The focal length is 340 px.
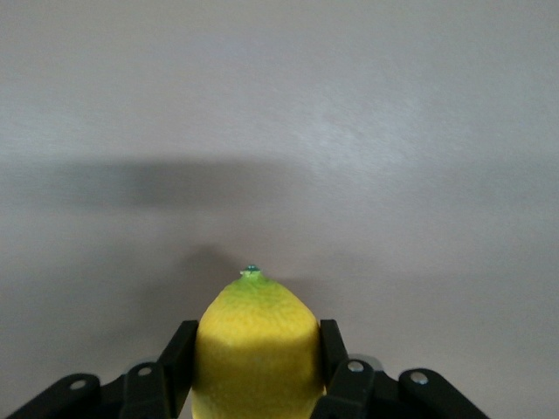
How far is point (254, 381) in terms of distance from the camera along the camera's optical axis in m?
0.134

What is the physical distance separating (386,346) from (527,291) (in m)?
0.103

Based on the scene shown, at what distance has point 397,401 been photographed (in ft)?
0.338

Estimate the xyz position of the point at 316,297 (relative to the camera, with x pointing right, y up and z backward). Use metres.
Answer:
(0.023, -0.057, -0.223)

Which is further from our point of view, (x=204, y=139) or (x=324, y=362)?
(x=204, y=139)

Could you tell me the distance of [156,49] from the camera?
19.8cm

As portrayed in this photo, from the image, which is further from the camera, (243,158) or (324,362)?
(243,158)

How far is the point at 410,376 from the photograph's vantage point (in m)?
0.107

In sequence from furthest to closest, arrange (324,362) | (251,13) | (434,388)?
(251,13), (324,362), (434,388)

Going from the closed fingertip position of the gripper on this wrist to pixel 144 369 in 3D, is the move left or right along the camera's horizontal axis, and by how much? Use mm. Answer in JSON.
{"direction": "left", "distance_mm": 35}

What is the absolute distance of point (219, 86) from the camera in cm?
20.2

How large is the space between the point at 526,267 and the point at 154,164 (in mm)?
253

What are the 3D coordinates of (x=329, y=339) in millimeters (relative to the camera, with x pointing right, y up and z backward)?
(20, -52, -137)

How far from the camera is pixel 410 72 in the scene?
0.671ft

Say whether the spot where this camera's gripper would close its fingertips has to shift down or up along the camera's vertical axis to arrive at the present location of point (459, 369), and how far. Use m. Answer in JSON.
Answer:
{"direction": "down", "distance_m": 0.052}

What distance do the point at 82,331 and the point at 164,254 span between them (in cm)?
7.7

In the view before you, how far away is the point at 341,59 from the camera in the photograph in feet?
0.663

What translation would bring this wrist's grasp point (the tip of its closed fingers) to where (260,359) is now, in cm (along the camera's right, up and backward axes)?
(0.2, 0.0, 2.8)

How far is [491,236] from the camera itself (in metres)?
0.222

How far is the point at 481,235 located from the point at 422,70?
4.45 inches

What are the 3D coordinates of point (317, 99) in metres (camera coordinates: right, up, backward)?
(0.022, 0.068, -0.205)

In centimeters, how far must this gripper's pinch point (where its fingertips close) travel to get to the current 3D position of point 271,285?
2.4

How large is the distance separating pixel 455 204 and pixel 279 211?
0.114m

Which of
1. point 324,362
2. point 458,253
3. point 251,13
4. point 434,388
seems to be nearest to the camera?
point 434,388

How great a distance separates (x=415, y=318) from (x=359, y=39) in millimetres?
183

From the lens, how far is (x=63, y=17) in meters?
0.193

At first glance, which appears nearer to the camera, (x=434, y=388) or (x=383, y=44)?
(x=434, y=388)
